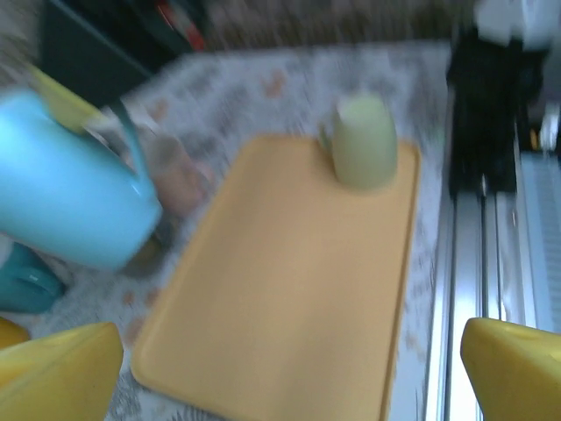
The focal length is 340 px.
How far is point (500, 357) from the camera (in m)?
0.077
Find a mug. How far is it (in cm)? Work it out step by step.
Location: (361, 145)
Edge pixels: (341, 100), (383, 185)
Span in pixels = sqrt((383 - 341)^2 + (185 - 100)^2) = 95 px
Physical span ≈ 11.8 cm
Distance from the camera = focal length * physical span / span in pixels = 340 * 11.8 / 95 = 42.2 cm
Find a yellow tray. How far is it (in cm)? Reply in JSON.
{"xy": [273, 324], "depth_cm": 36.3}
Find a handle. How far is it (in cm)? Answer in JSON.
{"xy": [145, 188], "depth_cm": 22.0}
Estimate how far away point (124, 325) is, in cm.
40.4
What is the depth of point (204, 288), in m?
0.407
